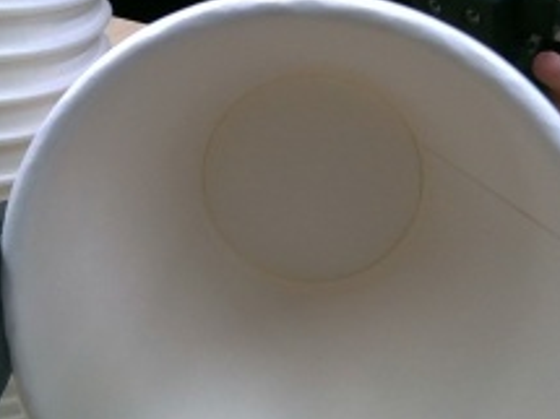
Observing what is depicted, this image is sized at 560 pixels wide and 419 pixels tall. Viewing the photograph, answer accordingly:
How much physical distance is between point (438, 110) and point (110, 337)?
0.063 meters

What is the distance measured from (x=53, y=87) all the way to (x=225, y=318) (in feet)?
0.276

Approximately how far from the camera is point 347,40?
2.97 inches

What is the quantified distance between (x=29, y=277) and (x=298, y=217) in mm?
60

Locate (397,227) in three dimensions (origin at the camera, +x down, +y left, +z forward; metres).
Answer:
(0.004, -0.024, 0.120)

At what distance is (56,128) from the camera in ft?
0.231

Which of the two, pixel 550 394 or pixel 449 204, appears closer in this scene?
pixel 550 394

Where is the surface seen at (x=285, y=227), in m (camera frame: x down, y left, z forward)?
(0.004, -0.001, 0.124)

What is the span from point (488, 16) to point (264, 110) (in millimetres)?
160

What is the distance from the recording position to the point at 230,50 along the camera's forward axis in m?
0.079

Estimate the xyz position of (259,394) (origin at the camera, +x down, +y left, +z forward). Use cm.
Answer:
(3.3, 0.4, 10.2)

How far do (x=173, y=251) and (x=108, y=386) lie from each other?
29 mm

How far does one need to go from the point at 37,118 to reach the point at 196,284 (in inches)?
2.98

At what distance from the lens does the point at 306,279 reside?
130 millimetres

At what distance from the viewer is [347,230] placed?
0.123 metres

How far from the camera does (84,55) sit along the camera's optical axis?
15.9 centimetres

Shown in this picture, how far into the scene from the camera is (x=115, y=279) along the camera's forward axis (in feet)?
0.303

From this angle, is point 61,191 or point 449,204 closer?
point 61,191

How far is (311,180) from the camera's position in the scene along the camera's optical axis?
117 millimetres

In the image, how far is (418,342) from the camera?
10.2 centimetres
